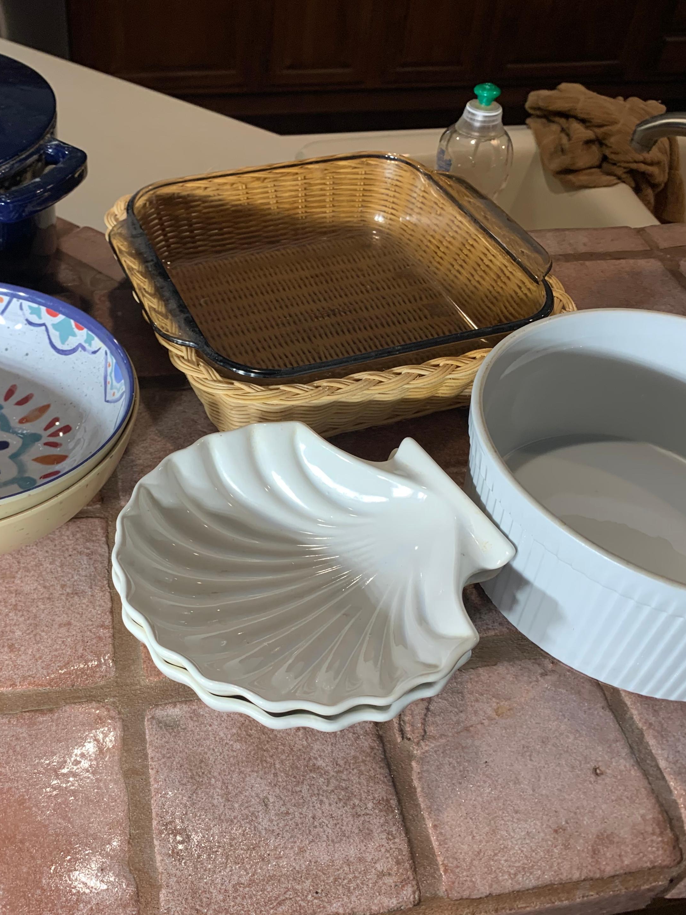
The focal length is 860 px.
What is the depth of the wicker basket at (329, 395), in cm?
54.9
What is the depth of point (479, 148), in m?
1.044
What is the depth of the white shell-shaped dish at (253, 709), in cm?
39.7
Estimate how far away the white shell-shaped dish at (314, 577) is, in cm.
46.3
